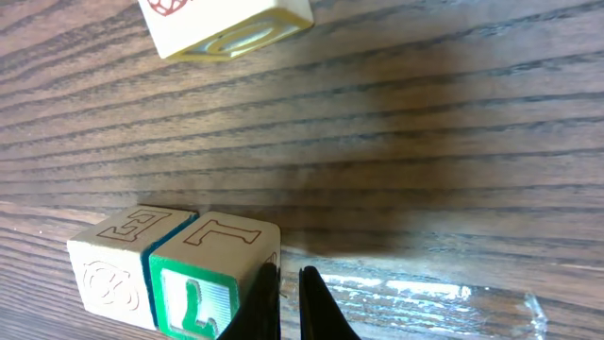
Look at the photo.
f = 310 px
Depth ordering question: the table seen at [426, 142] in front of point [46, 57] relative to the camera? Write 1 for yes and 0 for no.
1
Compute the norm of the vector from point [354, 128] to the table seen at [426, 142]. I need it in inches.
0.8 in.
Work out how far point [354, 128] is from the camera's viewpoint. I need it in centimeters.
8.9 cm.
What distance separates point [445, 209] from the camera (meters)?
0.088 m.
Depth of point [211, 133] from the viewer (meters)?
0.104 m.
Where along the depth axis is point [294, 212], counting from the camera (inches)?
4.1 in.
